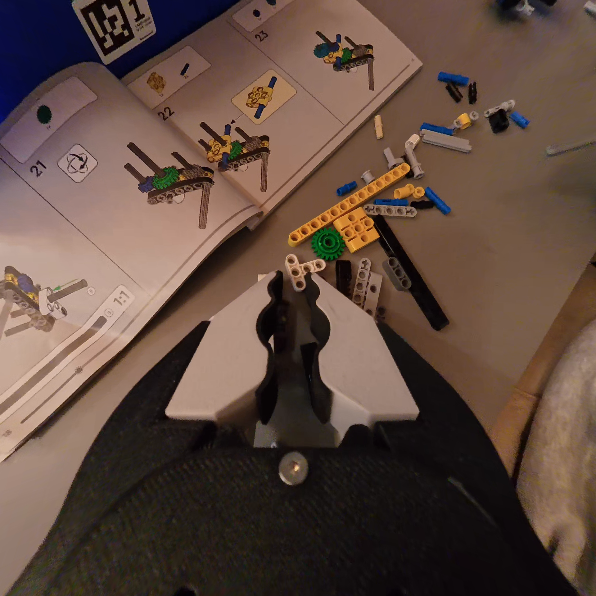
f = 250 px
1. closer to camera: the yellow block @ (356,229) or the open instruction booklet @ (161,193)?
The open instruction booklet
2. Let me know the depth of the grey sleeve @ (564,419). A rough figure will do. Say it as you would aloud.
Seven inches
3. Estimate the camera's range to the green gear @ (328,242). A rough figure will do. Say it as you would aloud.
Six inches
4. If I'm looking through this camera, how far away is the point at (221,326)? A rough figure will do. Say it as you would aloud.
Four inches
